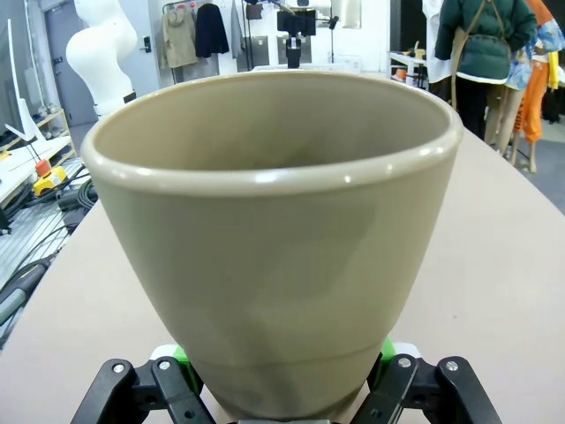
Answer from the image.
From this vantage point, how far off is the cup at pixel <277, 230>? In cm, please.
Answer: 4.8
Need the farther of the point at <513, 291> and the point at <268, 140> from the camera.
Answer: point at <513, 291>
What's the additional depth of the point at <424, 64> compared with the point at <181, 372>? In cm, please.
Answer: 223.3
Which is nearer in depth, the point at <523, 373> or the point at <401, 33>?
Answer: point at <523, 373>
From where this photo was taken, how far away is the point at <146, 200>? In cm, please.
Answer: 4.6
Report the point-to-point distance between the cup at pixel <277, 230> and the point at <401, 33>. In cm, please.
Answer: 414.5
